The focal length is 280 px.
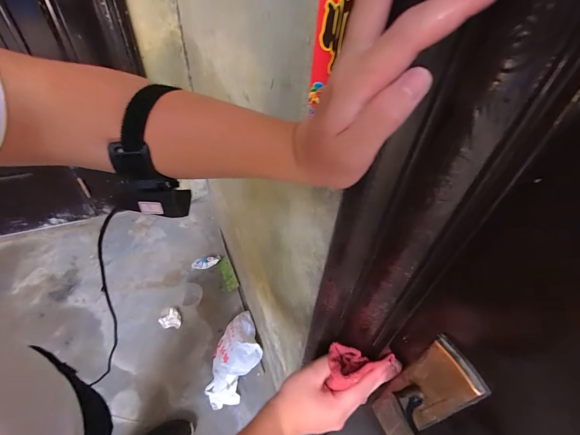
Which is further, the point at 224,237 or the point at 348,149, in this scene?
the point at 224,237

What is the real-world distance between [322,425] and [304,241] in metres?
0.272

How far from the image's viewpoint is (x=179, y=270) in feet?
5.978

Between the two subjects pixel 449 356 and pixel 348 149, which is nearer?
pixel 348 149

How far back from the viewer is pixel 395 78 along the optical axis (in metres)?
0.164

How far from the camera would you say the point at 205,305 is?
1650 millimetres

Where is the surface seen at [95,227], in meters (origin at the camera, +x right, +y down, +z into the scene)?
(-1.441, 0.073, 2.043)

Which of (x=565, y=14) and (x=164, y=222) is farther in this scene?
(x=164, y=222)

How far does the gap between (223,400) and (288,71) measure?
4.625ft

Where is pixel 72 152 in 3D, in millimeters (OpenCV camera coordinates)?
(-195, -58, 247)

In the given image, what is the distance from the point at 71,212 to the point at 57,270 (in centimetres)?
46.6

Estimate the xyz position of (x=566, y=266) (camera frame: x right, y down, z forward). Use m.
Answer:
(0.359, 0.064, 0.358)

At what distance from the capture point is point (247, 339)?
53.08 inches

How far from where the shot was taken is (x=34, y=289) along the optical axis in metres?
1.714

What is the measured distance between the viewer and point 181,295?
1.675 metres

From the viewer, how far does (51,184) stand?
1.967m

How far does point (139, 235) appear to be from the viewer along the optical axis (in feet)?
6.808

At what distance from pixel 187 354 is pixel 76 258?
105.3 cm

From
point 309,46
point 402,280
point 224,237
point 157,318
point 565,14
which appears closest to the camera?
point 565,14

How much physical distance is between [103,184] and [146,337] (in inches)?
46.68

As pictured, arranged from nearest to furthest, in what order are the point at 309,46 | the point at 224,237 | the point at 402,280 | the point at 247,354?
the point at 402,280 → the point at 309,46 → the point at 247,354 → the point at 224,237

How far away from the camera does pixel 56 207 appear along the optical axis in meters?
2.009

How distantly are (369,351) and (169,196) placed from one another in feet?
1.075
